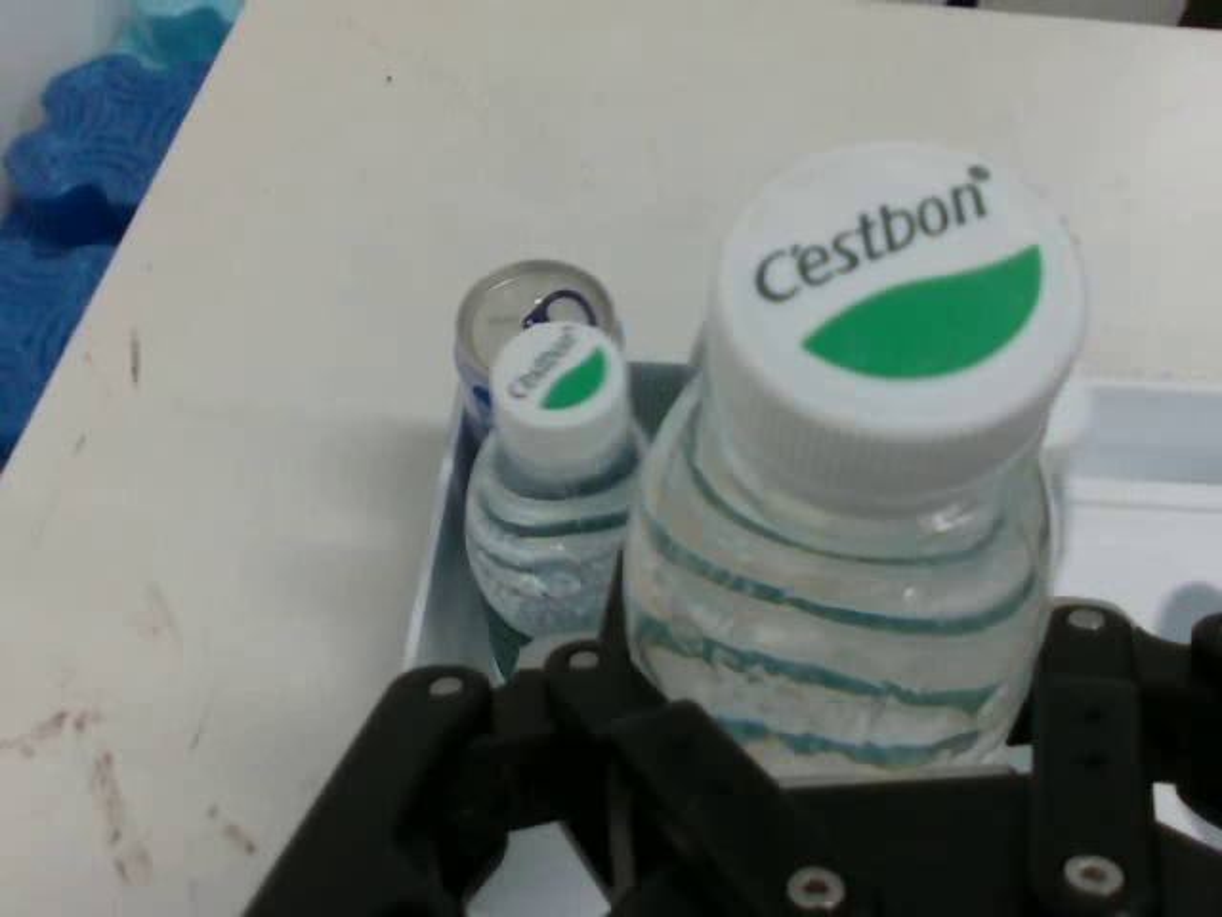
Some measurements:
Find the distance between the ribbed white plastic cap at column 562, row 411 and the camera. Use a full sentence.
The range from the camera to the ribbed white plastic cap at column 562, row 411 is 0.266 metres.

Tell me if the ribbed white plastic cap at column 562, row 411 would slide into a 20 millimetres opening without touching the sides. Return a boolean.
false

